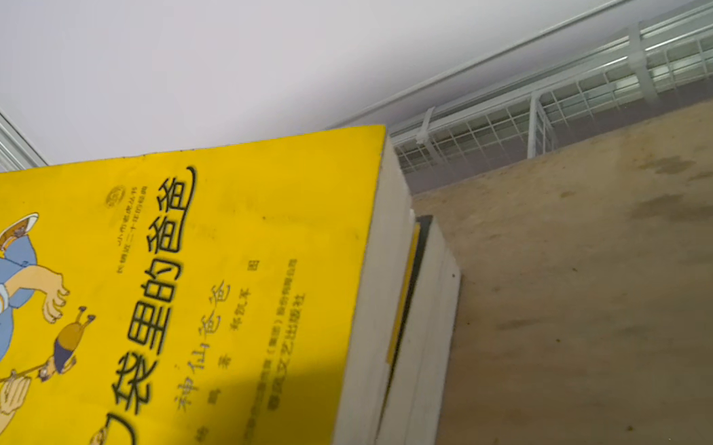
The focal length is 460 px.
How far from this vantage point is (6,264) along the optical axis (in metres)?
0.152

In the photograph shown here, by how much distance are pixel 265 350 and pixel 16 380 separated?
0.295ft

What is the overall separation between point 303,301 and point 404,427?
46mm

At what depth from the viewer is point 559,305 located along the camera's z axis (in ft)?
0.526

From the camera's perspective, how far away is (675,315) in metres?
0.141

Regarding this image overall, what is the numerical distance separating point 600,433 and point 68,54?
1.817 ft

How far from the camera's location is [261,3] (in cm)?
36.0

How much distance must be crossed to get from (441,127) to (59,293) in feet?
0.950

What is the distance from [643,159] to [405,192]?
0.107m

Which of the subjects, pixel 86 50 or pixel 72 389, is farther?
pixel 86 50

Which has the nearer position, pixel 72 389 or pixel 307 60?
pixel 72 389

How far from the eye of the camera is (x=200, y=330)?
106 mm

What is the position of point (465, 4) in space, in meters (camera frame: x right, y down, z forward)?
(0.066, -0.134, 0.326)

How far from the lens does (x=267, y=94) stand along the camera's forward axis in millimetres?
416

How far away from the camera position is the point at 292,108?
41.8 cm

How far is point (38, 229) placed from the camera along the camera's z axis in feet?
0.507

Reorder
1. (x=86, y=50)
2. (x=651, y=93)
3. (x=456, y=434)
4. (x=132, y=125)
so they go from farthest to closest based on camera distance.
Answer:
(x=132, y=125)
(x=86, y=50)
(x=651, y=93)
(x=456, y=434)

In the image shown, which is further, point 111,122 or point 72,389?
point 111,122

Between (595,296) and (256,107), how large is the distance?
1.124 ft

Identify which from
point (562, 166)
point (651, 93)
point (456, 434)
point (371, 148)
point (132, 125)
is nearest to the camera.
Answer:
point (371, 148)

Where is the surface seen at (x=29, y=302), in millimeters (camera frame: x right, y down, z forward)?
(-113, 26, 137)

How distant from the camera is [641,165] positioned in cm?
18.7

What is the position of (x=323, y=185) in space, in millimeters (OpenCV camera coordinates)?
(-9, -9, 115)
